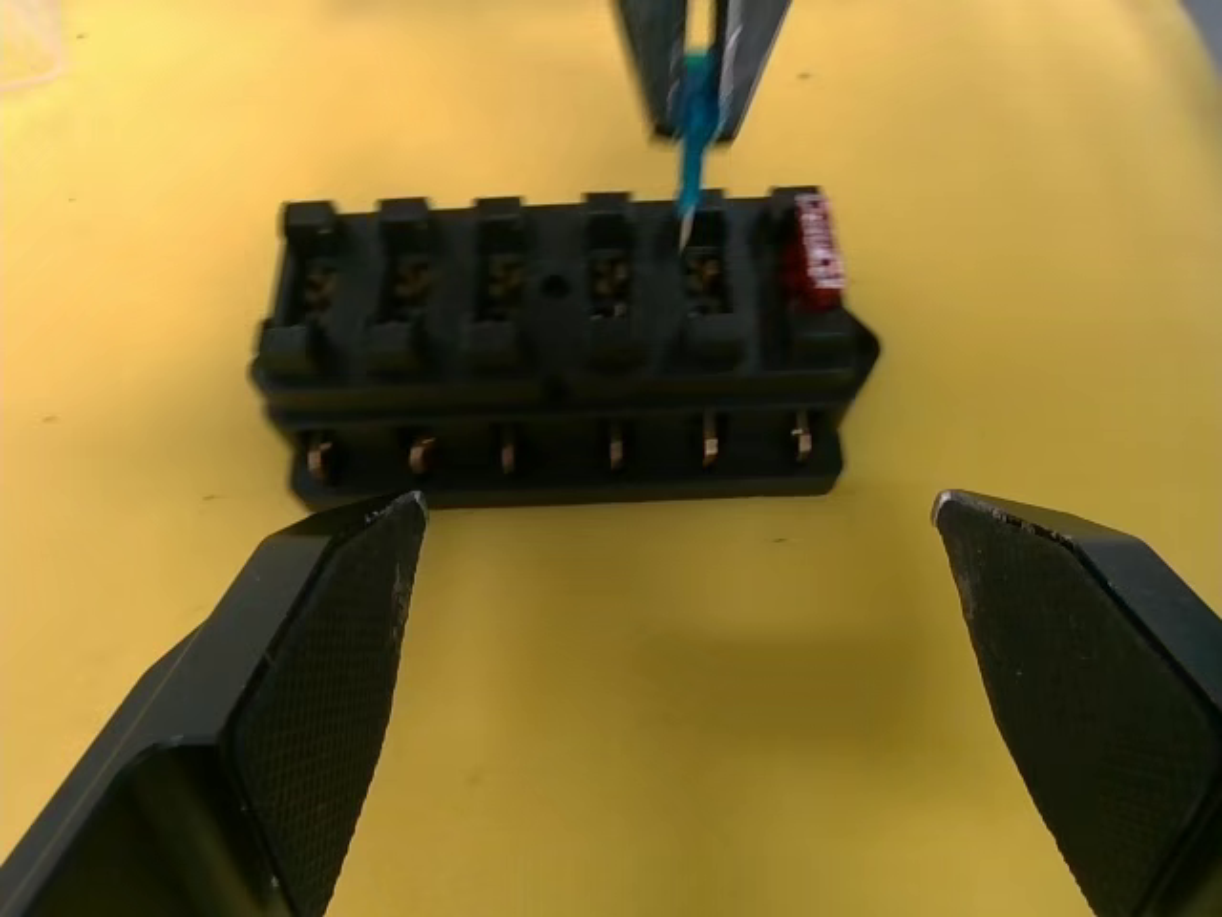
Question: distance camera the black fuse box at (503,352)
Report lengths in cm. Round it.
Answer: 11 centimetres

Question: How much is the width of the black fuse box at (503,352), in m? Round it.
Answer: 0.05 metres

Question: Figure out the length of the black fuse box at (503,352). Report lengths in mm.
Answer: 106 millimetres

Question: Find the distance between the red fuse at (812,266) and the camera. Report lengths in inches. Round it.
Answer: 4 inches

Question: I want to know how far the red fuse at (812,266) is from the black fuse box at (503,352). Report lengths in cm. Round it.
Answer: 5 centimetres

